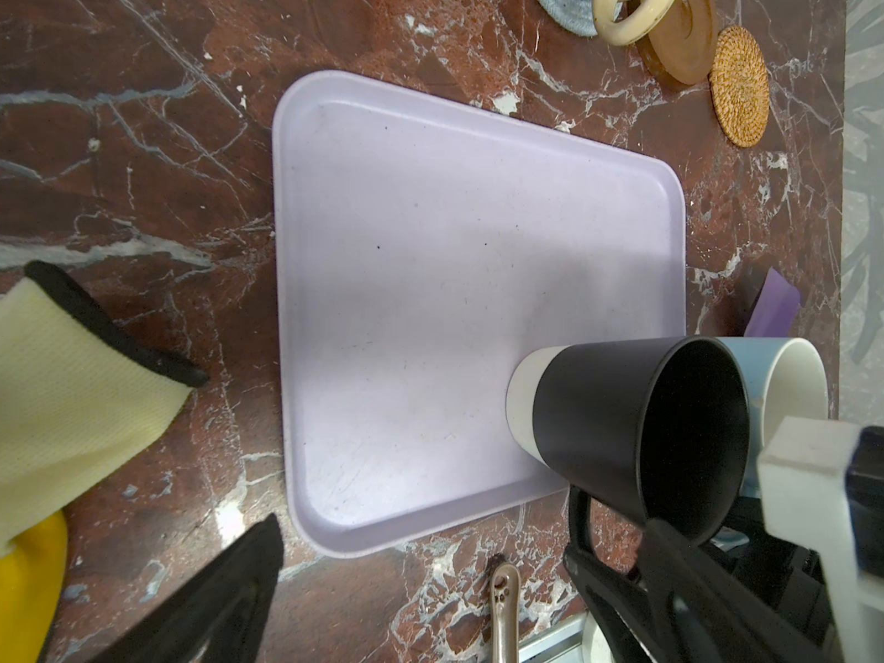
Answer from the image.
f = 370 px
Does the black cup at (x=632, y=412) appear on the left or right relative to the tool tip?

right

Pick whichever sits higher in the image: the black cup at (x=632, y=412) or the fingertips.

the black cup at (x=632, y=412)

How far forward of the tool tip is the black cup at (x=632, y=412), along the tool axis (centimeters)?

6.0 cm

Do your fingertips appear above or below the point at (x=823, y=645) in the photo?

above

